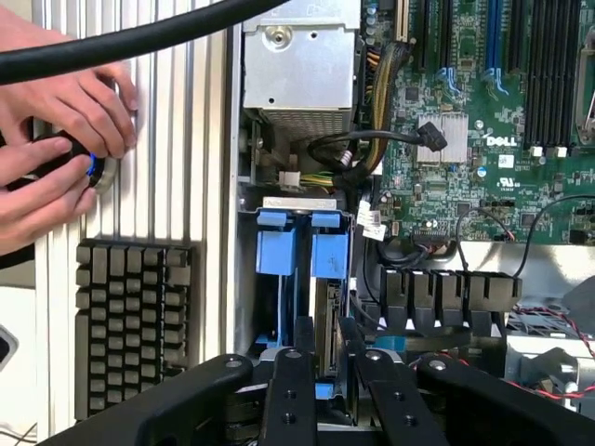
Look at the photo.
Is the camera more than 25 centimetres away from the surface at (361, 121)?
yes
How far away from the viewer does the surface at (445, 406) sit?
9.8 centimetres
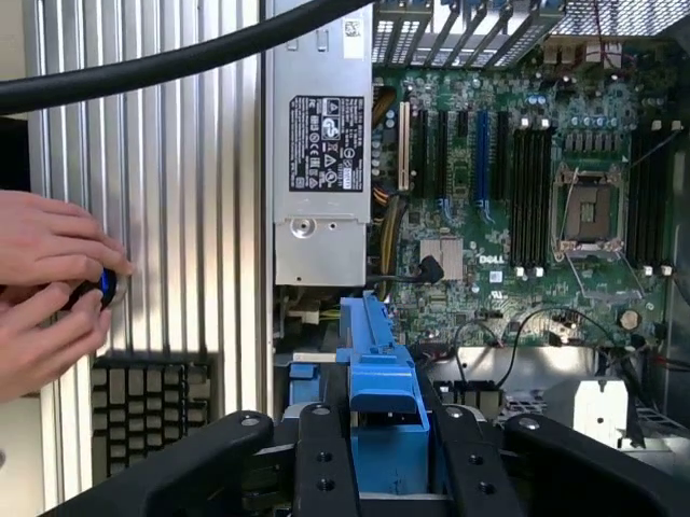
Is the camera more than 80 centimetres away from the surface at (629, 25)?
no
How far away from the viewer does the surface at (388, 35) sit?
35.6 centimetres
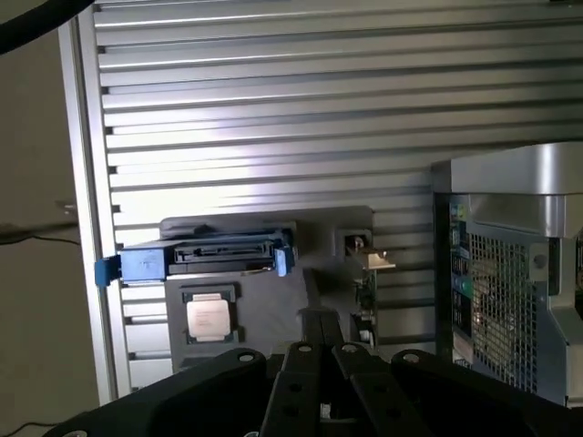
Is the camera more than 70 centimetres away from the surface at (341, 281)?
no
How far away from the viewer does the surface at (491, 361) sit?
29.5 centimetres
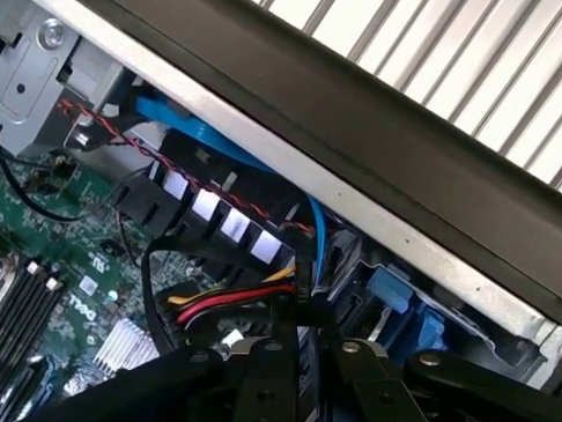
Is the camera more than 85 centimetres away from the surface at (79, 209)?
no
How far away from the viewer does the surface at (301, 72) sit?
16.3 centimetres
